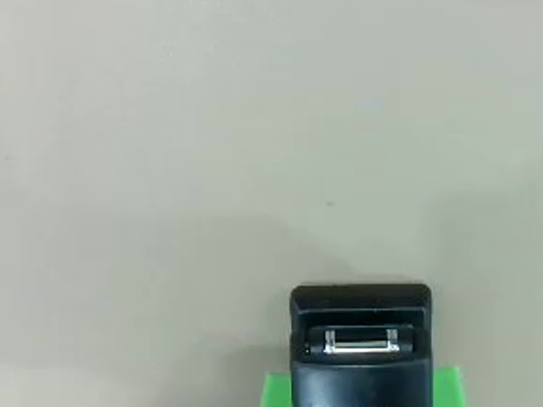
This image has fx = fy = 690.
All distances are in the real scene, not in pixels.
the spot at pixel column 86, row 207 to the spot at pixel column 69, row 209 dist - 0.5 centimetres
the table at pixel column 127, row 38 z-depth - 14.8 centimetres
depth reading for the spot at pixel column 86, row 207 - 16.3 centimetres
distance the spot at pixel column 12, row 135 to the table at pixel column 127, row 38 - 3.8 centimetres
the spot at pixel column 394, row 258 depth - 15.6 centimetres
